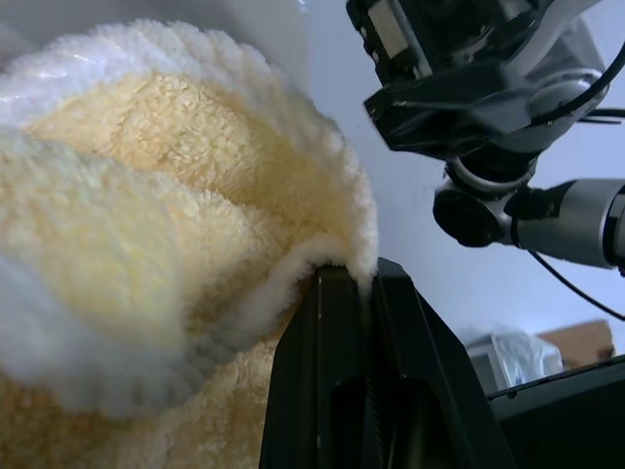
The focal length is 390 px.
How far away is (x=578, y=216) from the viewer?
0.931 ft

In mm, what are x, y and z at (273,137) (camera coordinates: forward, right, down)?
(87, -9, -22)

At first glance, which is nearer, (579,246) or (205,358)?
(205,358)

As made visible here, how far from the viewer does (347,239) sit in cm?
8.1

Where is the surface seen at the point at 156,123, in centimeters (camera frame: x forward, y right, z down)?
(8.0, -3.3, -2.4)

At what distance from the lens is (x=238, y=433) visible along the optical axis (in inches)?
3.53

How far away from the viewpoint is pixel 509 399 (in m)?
0.27

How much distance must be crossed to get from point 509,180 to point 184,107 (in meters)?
0.29

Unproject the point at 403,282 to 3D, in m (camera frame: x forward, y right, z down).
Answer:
(0.076, 0.018, 0.009)

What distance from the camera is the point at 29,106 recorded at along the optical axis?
6.7cm

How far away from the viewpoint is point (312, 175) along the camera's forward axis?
0.09 meters

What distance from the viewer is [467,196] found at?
329mm

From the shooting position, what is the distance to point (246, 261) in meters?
0.09

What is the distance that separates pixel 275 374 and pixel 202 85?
0.06 meters

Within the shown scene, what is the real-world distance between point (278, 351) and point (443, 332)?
1.16 inches

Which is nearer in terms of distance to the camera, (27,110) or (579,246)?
(27,110)

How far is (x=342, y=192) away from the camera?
3.28 inches

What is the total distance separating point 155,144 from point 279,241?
3.4 centimetres

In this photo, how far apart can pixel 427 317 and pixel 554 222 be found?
0.28 metres
